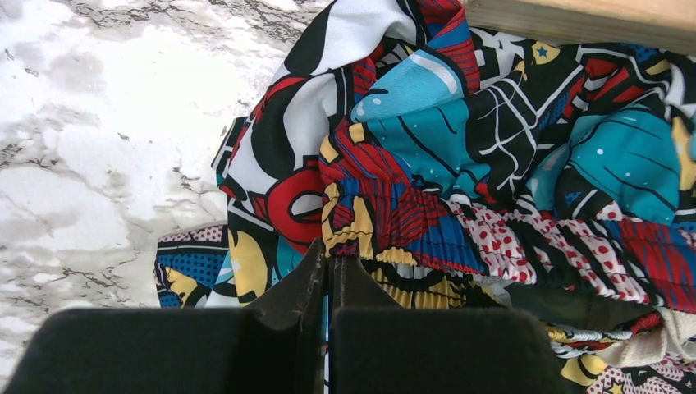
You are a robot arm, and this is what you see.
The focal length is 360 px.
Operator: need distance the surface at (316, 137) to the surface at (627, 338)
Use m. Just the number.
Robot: 0.18
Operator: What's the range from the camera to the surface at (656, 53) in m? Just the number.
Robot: 0.18
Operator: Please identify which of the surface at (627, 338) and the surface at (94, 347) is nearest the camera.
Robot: surface at (94, 347)
